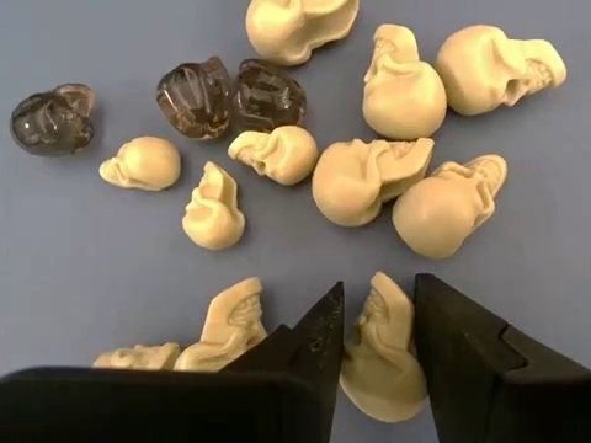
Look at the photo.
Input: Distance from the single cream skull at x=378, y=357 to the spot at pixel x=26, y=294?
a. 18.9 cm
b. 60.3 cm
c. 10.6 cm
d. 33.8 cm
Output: c
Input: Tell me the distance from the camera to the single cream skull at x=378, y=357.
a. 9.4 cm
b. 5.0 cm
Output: a
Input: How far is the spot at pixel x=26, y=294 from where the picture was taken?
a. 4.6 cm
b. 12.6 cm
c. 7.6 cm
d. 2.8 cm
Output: b
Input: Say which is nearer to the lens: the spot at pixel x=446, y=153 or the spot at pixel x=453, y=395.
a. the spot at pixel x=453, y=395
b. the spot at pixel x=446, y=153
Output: a
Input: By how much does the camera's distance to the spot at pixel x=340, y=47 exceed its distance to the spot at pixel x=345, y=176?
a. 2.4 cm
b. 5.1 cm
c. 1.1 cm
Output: a
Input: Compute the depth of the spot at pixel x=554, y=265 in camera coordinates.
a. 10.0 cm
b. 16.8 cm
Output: a
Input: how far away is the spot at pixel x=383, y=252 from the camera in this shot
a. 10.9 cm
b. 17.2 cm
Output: a
